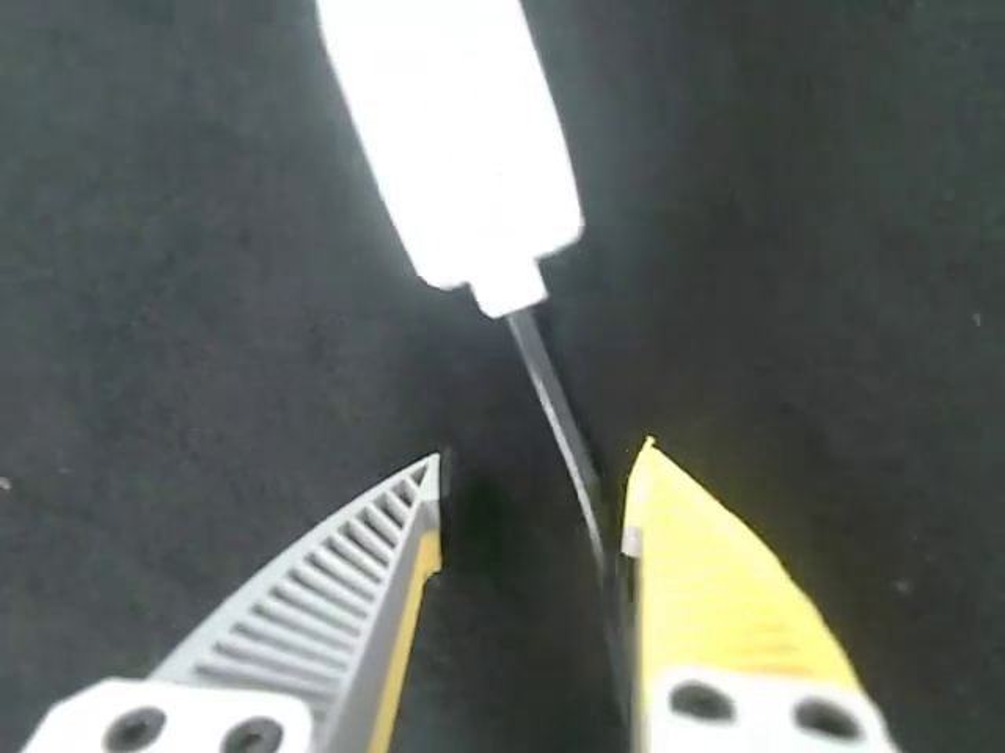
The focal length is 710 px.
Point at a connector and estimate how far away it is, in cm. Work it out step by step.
Position in the image: (456, 141)
Opposite edges: (372, 170), (554, 109)
Size in the image = √((554 - 372)² + (170 - 109)²) = 192 px
Real size ≈ 3.4 cm
Depth = focal length · real size / size in the image = 710 · 3.4 / 192 = 12.6 cm
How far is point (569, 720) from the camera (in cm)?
14.0
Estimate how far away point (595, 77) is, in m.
0.14
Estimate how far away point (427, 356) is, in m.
0.14
